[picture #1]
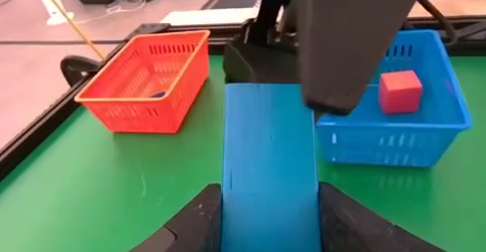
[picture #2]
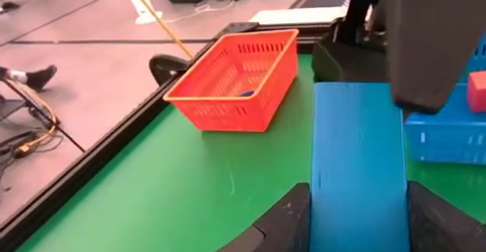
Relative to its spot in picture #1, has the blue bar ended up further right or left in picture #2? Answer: Right.
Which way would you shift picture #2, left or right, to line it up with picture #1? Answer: Left.
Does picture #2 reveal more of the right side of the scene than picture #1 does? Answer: No.
